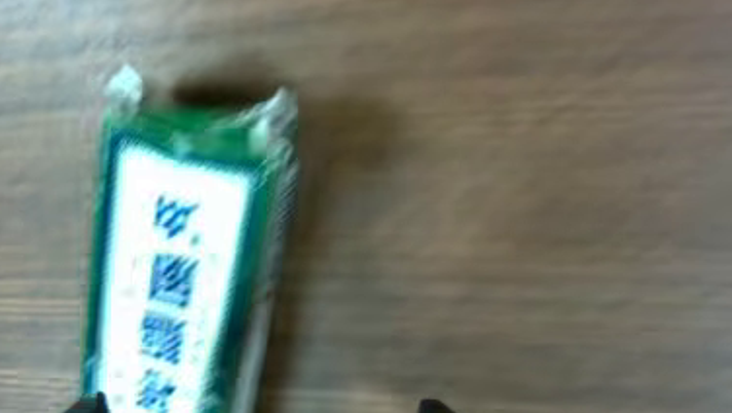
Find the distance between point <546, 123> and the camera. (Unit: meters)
Approx. 0.116 meters
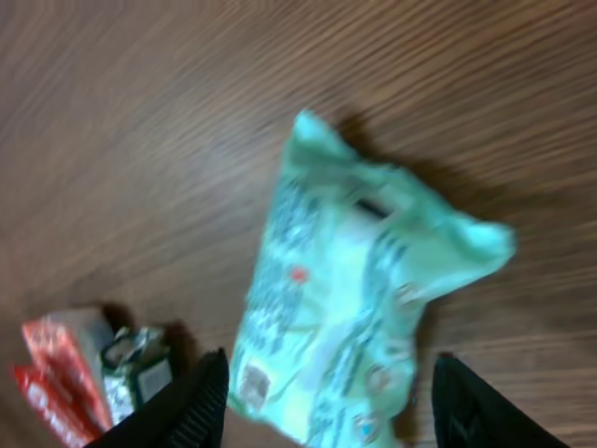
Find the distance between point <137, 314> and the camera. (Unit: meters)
Approx. 0.239 meters
